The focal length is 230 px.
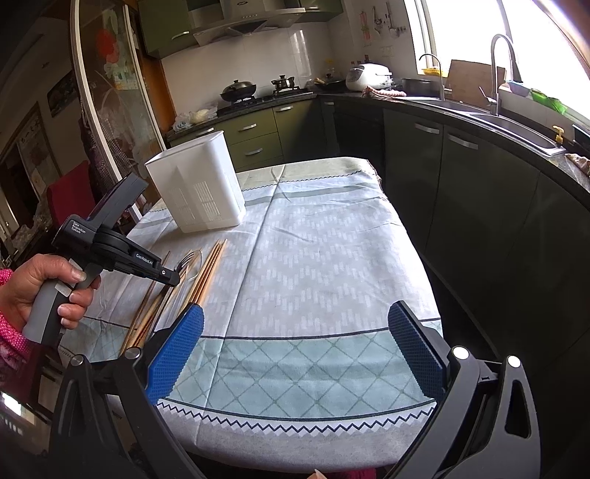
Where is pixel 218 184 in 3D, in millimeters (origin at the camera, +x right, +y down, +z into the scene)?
(-115, -91, 329)

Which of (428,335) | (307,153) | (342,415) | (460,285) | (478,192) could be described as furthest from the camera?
(307,153)

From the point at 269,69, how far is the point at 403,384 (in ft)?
8.065

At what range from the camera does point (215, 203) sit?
35.6 cm

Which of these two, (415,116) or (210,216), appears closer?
(210,216)

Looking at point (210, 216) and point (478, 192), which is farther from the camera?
point (478, 192)

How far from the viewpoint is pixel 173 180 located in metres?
0.326

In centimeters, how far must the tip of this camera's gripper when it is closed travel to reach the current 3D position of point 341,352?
10.0

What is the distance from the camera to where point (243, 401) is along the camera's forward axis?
16.8cm

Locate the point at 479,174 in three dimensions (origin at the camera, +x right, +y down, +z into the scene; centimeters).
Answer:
(59.5, -22.1, 51.5)

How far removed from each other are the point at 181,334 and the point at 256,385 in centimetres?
13.0

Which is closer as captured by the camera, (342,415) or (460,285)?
(342,415)

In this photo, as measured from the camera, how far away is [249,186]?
0.501m

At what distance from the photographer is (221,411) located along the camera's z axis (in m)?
0.160

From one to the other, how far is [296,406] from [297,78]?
2.490 metres

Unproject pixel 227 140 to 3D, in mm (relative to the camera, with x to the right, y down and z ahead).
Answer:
(-525, -825, 1634)

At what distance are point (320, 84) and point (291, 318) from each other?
6.600 feet

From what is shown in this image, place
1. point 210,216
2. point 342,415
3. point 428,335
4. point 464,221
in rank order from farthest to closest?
1. point 464,221
2. point 210,216
3. point 342,415
4. point 428,335

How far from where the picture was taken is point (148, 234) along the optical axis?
449 millimetres

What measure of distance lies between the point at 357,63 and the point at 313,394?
222.5 centimetres

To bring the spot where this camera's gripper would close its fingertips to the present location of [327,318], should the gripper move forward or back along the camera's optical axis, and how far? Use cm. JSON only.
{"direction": "forward", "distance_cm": 9.3}

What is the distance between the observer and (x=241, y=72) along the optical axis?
170.5 centimetres

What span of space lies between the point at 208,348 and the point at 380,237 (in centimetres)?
25.5

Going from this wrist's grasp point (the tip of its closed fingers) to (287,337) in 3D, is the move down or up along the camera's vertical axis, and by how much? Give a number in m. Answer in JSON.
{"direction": "down", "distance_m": 0.058}

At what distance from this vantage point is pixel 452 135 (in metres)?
0.569

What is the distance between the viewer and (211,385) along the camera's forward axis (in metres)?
0.182

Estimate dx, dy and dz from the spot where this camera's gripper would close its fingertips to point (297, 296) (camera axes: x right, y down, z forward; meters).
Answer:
(0.004, 0.023, 0.123)
